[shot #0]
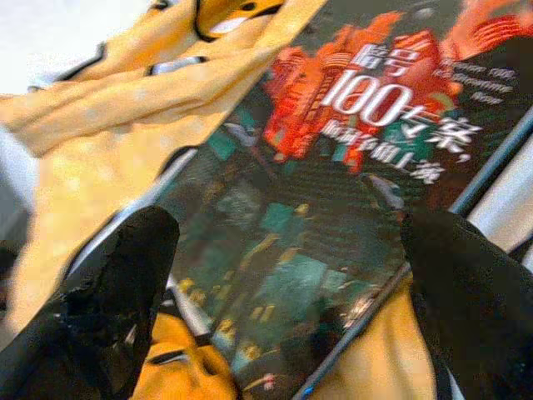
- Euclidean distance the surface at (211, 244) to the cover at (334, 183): 7.6 cm
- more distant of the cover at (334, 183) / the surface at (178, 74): the surface at (178, 74)
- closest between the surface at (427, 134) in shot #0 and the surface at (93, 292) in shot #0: the surface at (93, 292) in shot #0
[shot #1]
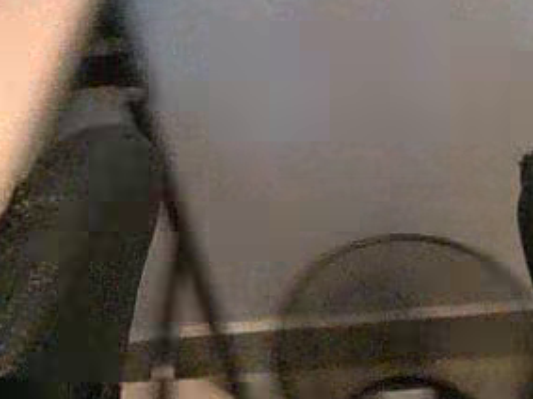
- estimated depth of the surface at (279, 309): 90.2 cm
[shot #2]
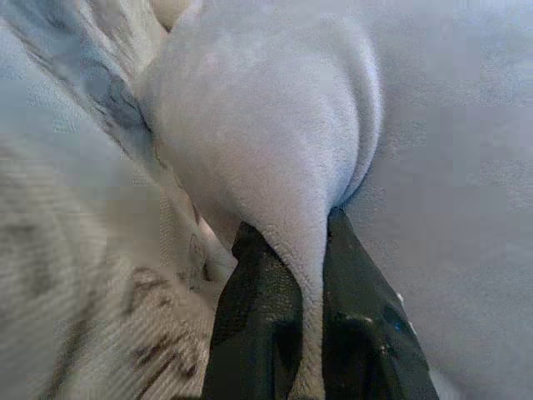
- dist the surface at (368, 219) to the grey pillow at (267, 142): 4.0 cm
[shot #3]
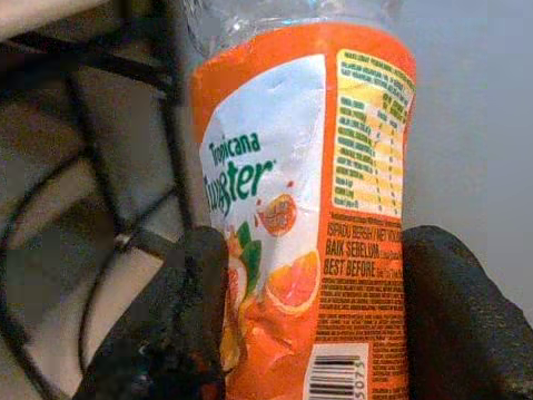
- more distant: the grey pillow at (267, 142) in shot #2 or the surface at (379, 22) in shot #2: the surface at (379, 22) in shot #2
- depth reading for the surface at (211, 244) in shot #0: 18.6 cm
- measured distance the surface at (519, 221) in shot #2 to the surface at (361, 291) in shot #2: 5.5 cm
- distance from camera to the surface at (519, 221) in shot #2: 8.7 cm
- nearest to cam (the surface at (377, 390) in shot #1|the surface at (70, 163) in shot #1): the surface at (70, 163) in shot #1
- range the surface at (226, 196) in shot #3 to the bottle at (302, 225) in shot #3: 1.9 cm
